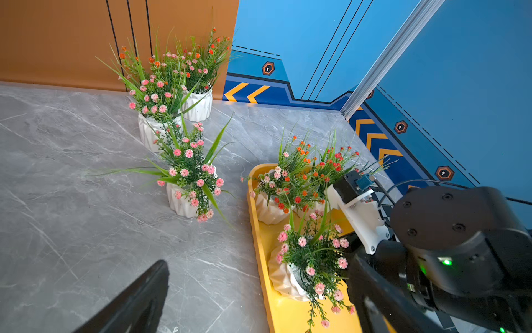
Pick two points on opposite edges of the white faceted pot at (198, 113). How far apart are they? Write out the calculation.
Actual size: about 7.4 cm
Edge pixels: (195, 93), (201, 121)
Size in the image = sqrt((201 - 195)^2 + (121 - 93)^2) = 29 px
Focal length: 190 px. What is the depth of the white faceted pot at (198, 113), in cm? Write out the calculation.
Distance from the camera = focal length * actual size / size in the image = 190 * 7.4 / 29 = 48.5 cm
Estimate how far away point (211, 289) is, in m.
0.312
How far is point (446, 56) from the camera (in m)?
0.580
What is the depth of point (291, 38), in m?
0.570
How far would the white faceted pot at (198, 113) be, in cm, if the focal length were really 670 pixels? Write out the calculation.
Distance from the camera = focal length * actual size / size in the image = 670 * 7.4 / 29 = 171.0 cm
